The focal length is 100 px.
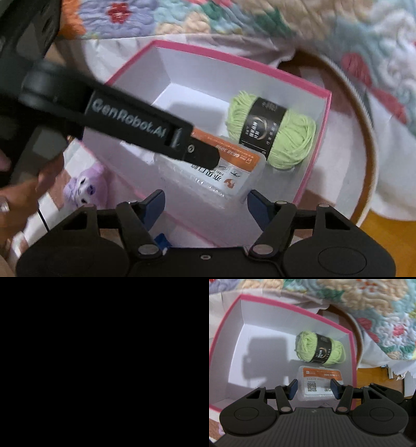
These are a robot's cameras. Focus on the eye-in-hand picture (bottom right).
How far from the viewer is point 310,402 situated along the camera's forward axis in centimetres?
23.4

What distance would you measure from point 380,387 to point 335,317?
230 mm

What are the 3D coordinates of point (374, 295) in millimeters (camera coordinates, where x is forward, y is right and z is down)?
(125, 114, -119)

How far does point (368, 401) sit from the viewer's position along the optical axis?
62mm

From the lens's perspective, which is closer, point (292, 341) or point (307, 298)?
point (307, 298)

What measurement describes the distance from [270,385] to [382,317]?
304 millimetres

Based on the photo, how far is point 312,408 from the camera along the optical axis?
6.0cm

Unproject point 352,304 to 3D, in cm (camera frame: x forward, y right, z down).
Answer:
(17.8, 8.7, -12.1)

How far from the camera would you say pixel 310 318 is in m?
0.196

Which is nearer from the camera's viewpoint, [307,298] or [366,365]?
[307,298]

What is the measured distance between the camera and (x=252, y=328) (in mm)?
213

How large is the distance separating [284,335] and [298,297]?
0.110 m

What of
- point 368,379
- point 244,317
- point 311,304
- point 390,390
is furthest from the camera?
point 368,379

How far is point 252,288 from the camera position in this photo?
0.134 metres

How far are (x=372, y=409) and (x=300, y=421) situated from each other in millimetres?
48

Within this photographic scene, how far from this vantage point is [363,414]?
0.048 meters

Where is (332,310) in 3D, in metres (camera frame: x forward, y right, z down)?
(0.255, 0.057, -0.142)

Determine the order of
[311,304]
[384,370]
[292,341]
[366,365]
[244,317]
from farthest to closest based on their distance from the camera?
[384,370] > [366,365] > [292,341] > [311,304] > [244,317]

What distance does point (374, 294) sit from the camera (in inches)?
4.78

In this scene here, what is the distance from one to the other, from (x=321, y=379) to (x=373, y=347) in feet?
0.736

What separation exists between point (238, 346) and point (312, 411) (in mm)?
235

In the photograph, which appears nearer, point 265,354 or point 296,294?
point 296,294

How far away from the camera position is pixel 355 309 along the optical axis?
0.190 meters
